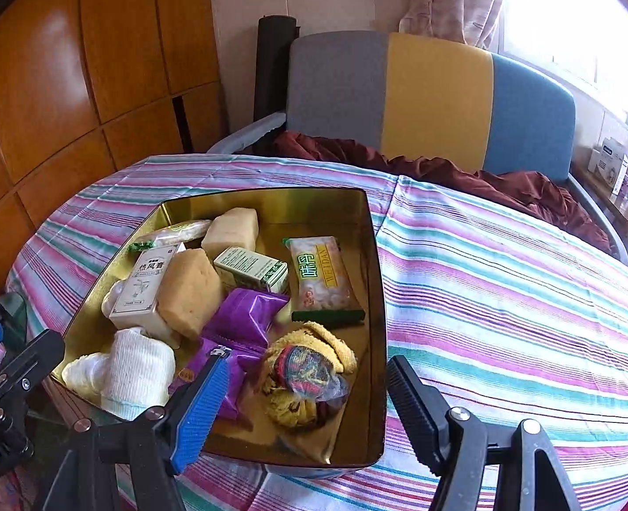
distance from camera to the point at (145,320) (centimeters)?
Approximately 18.0 cm
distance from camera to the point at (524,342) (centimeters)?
Approximately 20.2 cm
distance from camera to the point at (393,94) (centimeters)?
Approximately 79.1 cm
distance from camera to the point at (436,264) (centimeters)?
Approximately 28.2 cm
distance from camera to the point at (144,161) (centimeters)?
Approximately 66.3 cm
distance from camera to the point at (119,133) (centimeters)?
Approximately 74.4 cm
